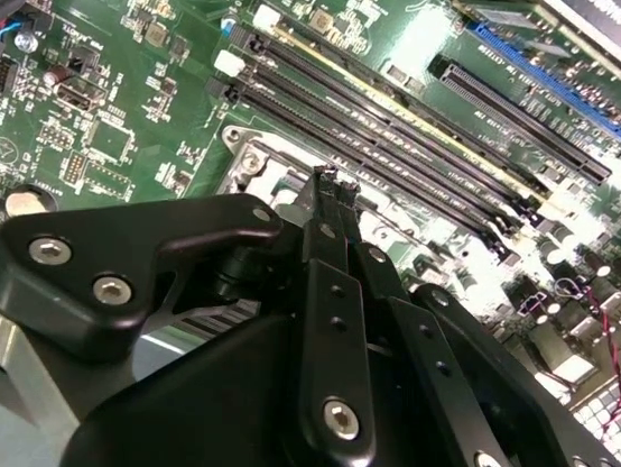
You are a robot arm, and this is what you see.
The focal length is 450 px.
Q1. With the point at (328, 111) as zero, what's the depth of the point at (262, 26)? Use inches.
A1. roughly -1.3 inches

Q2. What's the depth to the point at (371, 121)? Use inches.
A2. roughly 7.3 inches

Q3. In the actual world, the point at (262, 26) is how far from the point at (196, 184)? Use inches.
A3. roughly 3.1 inches

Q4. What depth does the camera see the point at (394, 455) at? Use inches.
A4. roughly 2.8 inches

